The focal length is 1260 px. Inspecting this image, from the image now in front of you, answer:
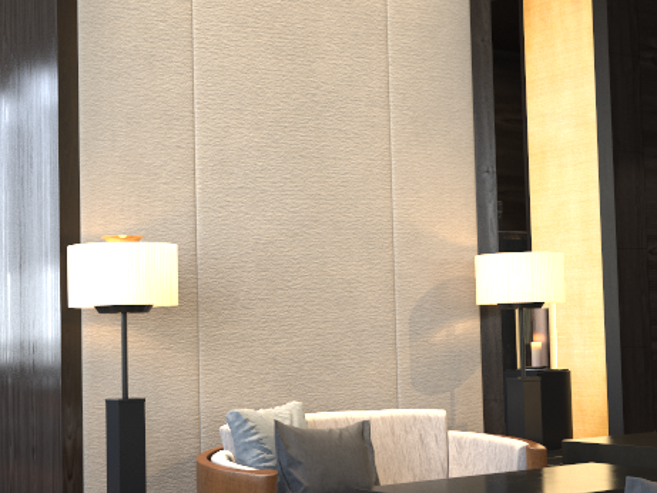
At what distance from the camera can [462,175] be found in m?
5.65

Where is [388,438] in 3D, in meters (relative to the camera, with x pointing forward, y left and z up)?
(5.05, -0.24, -0.77)

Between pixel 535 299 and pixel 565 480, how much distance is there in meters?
1.35

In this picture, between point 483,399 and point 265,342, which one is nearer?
point 265,342

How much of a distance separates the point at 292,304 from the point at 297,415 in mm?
537

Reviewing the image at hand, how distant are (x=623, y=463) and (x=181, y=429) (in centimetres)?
181

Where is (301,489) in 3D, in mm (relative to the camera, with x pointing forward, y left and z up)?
(4379, 95, -845)

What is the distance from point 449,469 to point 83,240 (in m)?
1.74

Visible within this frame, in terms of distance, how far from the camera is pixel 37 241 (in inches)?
184

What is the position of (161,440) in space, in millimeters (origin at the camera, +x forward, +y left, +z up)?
(4700, 624, -727)

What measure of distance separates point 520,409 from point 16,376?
2075 mm

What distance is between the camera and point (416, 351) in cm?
543

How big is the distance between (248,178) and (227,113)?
10.7 inches

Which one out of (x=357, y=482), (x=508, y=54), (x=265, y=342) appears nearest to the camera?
(x=357, y=482)

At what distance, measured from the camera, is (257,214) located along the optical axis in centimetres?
501

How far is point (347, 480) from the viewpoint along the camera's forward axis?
4496mm

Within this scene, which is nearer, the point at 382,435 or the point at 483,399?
the point at 382,435

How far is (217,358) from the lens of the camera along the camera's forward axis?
4.86 meters

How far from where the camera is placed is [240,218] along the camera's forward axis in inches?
196

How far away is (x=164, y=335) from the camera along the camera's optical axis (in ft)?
15.6

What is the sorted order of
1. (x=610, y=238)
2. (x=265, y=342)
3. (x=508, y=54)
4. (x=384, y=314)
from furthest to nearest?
(x=508, y=54) → (x=610, y=238) → (x=384, y=314) → (x=265, y=342)

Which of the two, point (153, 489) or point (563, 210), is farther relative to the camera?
point (563, 210)

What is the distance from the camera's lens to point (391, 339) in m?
5.36
